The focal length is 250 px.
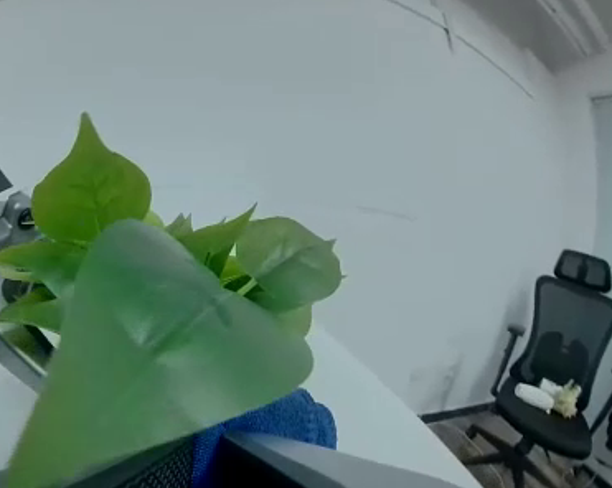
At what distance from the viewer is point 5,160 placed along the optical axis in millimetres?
510

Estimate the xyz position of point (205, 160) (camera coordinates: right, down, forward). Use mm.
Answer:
(-315, -291, 795)

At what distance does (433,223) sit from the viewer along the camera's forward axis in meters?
1.13

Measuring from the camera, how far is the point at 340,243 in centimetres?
98.0

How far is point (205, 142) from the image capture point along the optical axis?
0.79 m

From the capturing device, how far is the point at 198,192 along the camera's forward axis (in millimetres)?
791

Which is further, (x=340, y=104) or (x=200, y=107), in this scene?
(x=340, y=104)

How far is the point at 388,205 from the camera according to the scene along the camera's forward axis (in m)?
1.04

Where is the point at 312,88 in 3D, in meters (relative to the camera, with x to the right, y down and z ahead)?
(0.052, -0.567, 0.913)

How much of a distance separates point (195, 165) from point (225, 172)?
0.10m

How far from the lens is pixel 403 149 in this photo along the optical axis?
1.05 m

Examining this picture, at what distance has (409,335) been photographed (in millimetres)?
1146

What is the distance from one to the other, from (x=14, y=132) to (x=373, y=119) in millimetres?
1361

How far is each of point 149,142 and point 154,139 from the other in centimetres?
2.0

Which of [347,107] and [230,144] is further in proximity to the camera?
[347,107]

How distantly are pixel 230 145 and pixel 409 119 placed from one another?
0.74 meters
